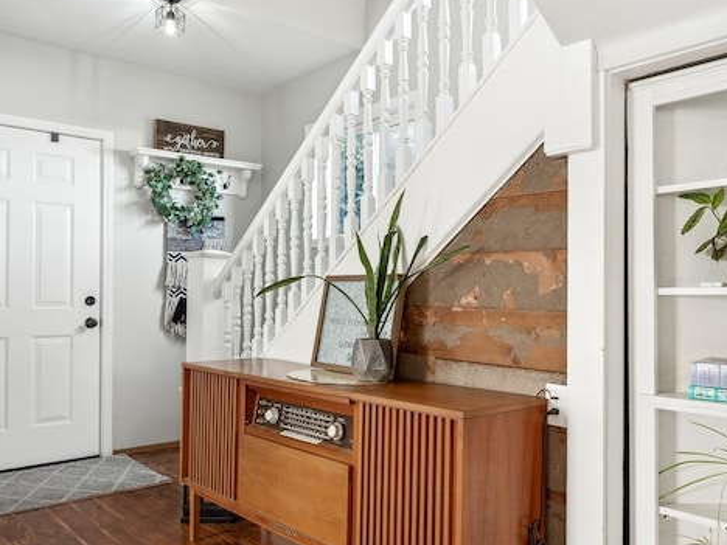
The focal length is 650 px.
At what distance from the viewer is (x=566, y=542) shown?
1870 millimetres

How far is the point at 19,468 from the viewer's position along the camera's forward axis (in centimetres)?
398

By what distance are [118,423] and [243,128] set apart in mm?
2273

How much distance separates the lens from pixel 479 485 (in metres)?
1.72

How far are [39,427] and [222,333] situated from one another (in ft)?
4.62

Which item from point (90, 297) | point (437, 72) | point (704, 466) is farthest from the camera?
point (90, 297)

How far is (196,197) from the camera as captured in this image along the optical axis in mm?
4598

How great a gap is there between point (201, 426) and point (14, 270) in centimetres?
192

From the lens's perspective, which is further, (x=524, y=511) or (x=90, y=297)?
(x=90, y=297)

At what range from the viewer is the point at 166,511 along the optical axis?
10.5 feet

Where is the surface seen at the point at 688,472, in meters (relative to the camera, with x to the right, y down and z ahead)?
(0.92, 0.57, 1.81)

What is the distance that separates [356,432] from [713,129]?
137 centimetres

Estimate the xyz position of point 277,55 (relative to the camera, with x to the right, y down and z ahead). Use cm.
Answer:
(-54, -138, 423)

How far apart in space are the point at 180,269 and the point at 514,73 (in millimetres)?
3097

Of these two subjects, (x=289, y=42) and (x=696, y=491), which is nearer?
(x=696, y=491)

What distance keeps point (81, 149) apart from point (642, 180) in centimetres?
356

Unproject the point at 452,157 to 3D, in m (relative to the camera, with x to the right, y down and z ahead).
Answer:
(0.31, -0.40, 2.27)

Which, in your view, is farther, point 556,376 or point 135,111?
point 135,111

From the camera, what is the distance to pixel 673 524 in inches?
72.2

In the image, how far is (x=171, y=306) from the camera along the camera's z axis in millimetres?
4518

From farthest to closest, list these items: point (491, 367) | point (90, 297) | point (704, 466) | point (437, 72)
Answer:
point (90, 297), point (437, 72), point (491, 367), point (704, 466)

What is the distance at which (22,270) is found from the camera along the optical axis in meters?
4.01

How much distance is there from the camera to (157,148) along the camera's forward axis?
4508 mm
